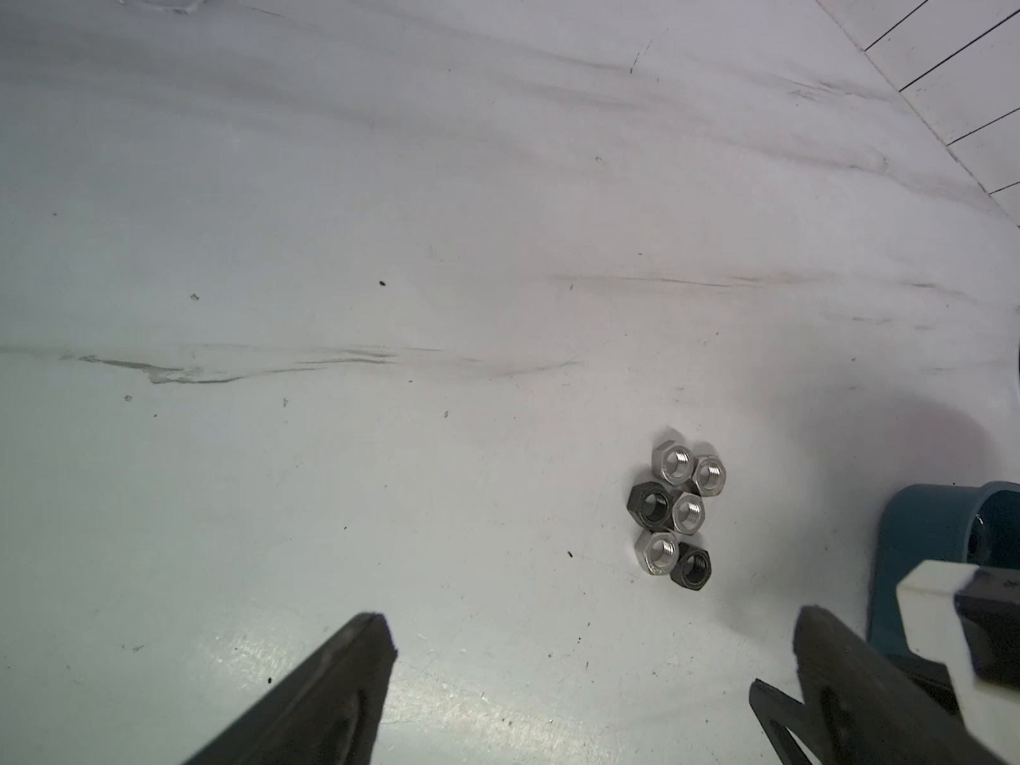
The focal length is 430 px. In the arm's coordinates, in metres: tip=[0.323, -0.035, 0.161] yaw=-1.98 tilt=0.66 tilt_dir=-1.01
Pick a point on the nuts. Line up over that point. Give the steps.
Nuts: pixel (674, 512)
Where the gripper would land: (467, 502)
Offset right in the image ≈ 0.121 m
Offset up in the image ≈ -0.013 m
Image right, in the arm's axes = (cos(yaw), sin(yaw)) = (cos(-1.98), sin(-1.98)) = (-0.398, -0.917)
Image up, in the arm's axes = (-sin(yaw), cos(yaw)) = (0.917, -0.398)
Move = offset right × image right + offset up × image up = 0.121 × (-0.398, -0.917) + (-0.013) × (0.917, -0.398) = (-0.060, -0.106) m
Target = tip + move = (0.323, -0.035) + (-0.060, -0.106) = (0.263, -0.141) m
Distance to move = √((-0.060)² + (-0.106)²) = 0.122 m
Lined up already (within 0.02 m)? 0.122 ≥ 0.02, so no
